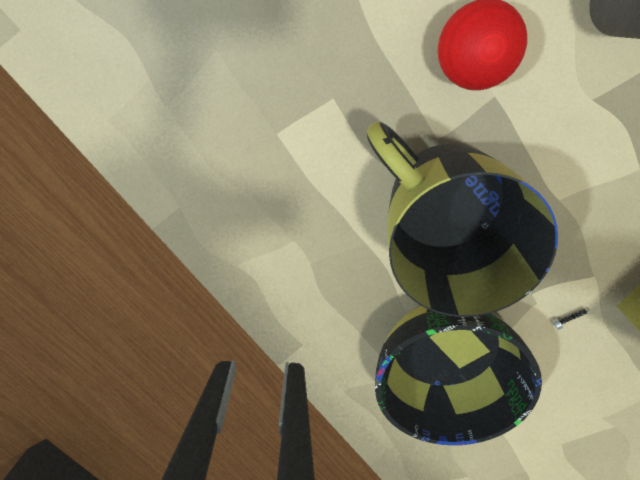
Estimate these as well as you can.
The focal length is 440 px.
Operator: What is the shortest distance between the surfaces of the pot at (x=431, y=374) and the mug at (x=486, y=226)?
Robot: 0.03 m
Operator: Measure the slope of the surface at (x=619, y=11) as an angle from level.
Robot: 90°
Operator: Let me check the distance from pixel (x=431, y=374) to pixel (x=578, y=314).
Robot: 0.11 m
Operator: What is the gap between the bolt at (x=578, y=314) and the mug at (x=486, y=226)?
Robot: 0.08 m
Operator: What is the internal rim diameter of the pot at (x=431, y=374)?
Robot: 0.09 m
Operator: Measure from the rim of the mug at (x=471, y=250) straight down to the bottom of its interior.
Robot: 0.06 m
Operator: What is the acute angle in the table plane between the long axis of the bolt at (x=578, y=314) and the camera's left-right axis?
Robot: 36°
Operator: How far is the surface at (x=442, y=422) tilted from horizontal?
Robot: 80°
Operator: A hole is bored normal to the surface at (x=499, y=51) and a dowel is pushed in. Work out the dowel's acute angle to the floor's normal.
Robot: 11°
